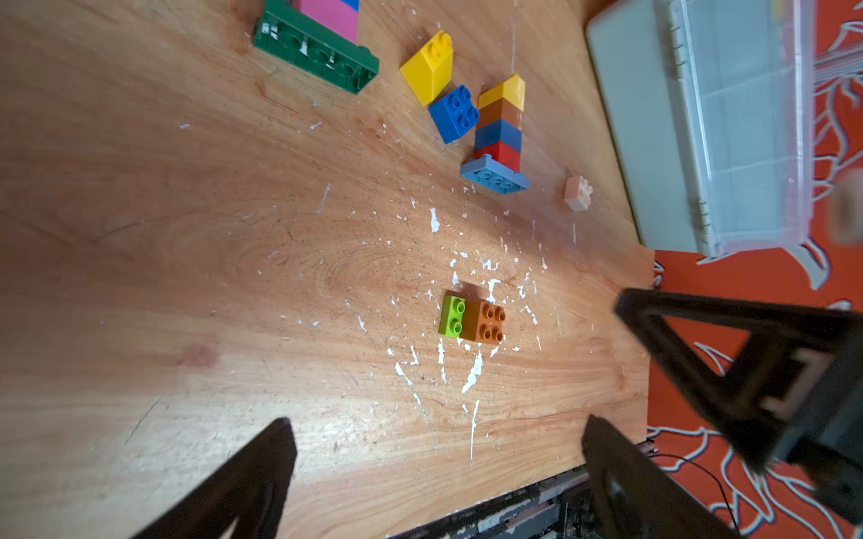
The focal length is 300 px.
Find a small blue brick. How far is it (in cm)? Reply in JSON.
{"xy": [453, 113], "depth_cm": 24.6}
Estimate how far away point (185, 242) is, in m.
0.15
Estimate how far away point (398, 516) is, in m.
0.23
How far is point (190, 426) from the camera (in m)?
0.15
